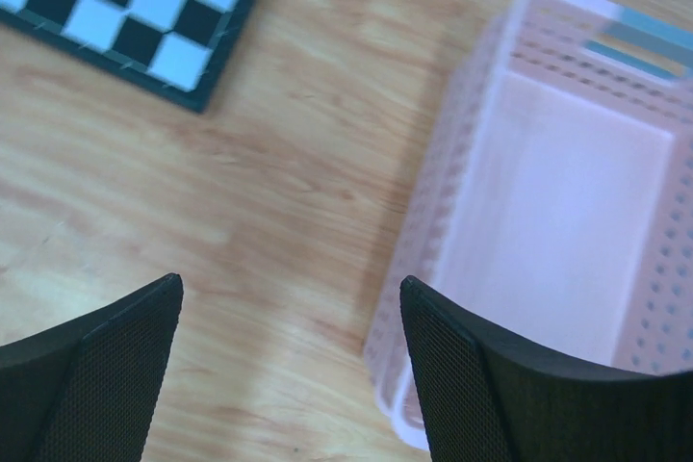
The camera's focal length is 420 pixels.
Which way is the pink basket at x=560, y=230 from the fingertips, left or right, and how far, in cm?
23.1 centimetres to the right.
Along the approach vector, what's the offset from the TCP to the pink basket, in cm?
Roughly 15.4 centimetres.
